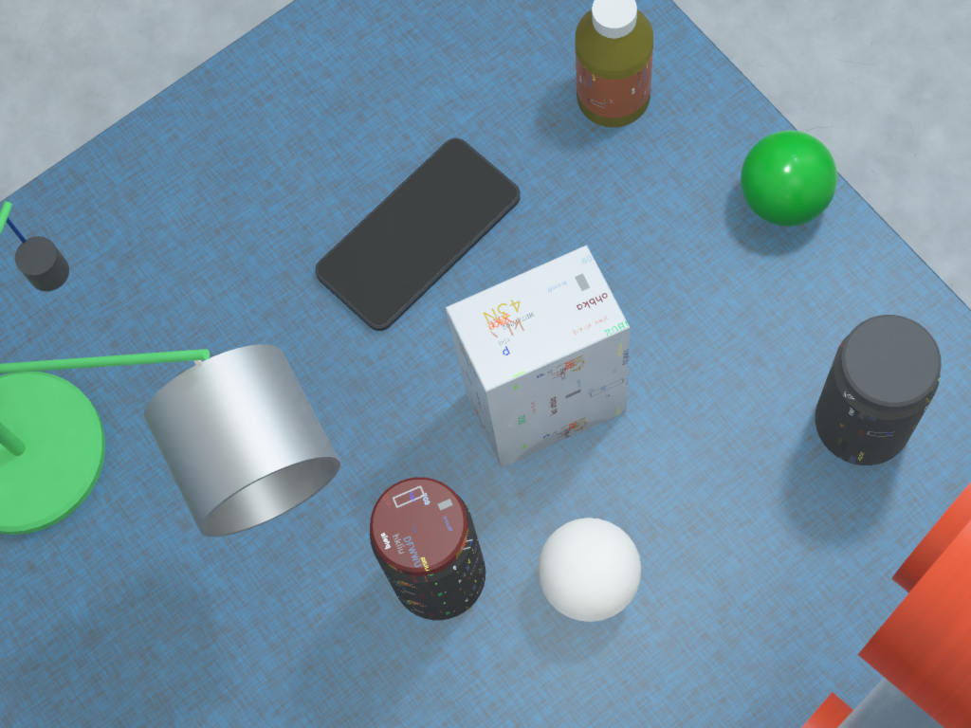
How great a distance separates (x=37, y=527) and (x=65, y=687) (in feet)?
0.36

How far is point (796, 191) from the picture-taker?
1140mm

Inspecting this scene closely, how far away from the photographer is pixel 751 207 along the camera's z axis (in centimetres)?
116.9

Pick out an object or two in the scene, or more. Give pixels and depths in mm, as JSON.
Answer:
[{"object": "ball", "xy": [589, 570], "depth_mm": 1052}, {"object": "box", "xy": [542, 354], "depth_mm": 1002}]

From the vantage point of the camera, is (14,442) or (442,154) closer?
(14,442)

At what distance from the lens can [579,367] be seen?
1.03 metres

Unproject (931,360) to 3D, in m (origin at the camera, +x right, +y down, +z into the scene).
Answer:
(0.272, -0.002, 1.023)

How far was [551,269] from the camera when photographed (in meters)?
1.02

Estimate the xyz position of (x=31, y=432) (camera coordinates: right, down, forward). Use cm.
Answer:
(-31.5, 4.8, 116.4)

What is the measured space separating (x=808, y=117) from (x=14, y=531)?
121.9cm

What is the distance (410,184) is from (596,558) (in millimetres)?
325

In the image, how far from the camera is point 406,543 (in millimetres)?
991

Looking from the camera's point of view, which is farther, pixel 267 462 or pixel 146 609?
pixel 146 609

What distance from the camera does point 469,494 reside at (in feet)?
3.75

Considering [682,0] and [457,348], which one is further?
[682,0]

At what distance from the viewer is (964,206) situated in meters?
1.99

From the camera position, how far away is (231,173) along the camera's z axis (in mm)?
1239

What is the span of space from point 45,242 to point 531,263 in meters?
0.34
